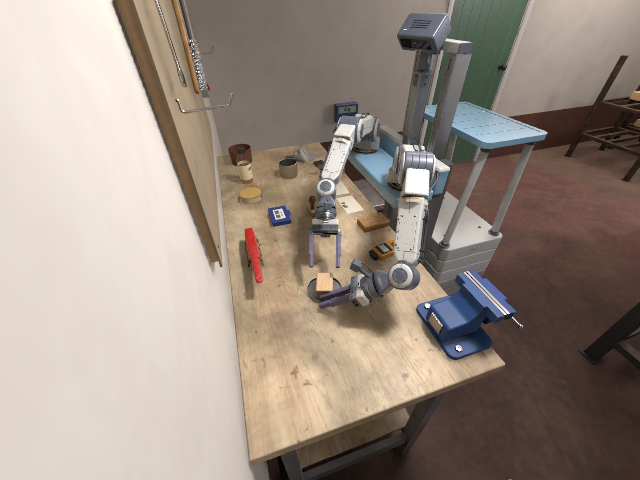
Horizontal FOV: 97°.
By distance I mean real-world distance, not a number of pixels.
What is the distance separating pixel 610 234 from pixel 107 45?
3430mm

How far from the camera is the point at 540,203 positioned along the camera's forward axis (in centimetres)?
279.9

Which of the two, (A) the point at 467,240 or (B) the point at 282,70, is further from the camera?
(B) the point at 282,70

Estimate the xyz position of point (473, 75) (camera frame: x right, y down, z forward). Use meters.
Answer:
(1.526, -1.635, 2.835)

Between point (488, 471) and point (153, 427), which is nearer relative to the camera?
point (153, 427)

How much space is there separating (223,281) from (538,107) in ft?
13.624

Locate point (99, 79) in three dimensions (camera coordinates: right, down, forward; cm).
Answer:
(-19.4, -14.1, 25.0)

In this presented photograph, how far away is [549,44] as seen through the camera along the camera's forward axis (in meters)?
2.879

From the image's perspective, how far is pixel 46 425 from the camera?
0.120 m

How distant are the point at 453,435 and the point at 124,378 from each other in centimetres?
159.4

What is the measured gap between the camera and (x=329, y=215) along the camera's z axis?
0.872 metres

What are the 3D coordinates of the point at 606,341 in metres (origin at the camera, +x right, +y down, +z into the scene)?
(1.504, 0.533, 1.497)

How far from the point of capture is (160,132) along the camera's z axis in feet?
1.409

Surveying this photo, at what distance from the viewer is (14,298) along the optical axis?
4.65 inches

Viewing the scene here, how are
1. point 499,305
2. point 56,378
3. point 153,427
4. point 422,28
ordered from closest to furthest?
1. point 56,378
2. point 153,427
3. point 499,305
4. point 422,28

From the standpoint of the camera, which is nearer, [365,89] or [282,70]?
[282,70]

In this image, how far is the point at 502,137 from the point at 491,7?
228.1 cm

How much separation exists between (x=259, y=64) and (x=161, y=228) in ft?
7.684

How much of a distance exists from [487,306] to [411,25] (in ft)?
3.069

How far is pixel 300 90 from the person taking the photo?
2429 millimetres

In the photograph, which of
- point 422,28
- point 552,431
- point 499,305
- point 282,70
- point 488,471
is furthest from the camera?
point 282,70

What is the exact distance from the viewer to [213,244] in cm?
57.9

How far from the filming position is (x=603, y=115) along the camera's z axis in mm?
3748
